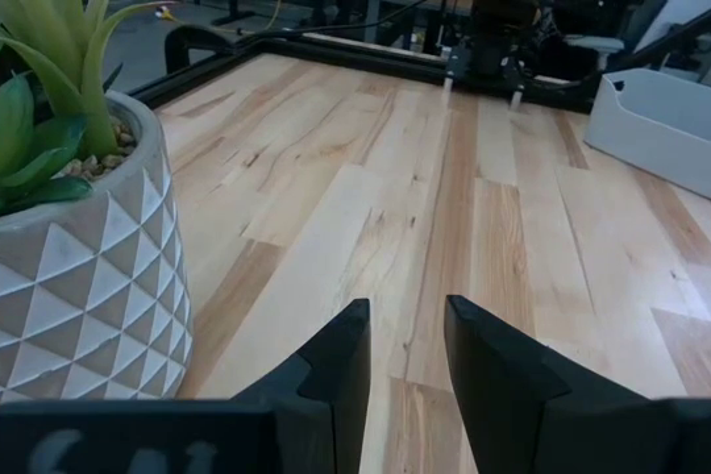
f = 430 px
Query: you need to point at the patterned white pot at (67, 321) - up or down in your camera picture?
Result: down
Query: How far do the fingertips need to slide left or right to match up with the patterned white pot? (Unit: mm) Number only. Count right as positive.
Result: -103
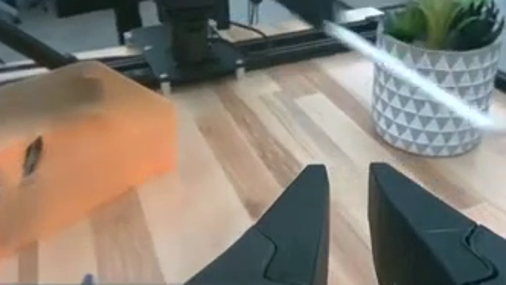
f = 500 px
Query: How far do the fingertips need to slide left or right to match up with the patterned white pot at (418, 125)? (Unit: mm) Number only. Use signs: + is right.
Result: +112
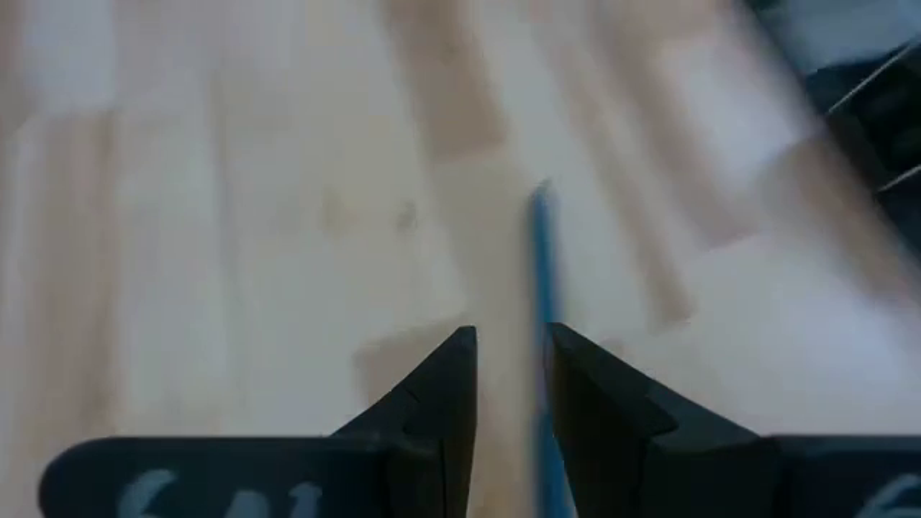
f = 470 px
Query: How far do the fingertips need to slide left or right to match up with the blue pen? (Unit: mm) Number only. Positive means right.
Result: +20
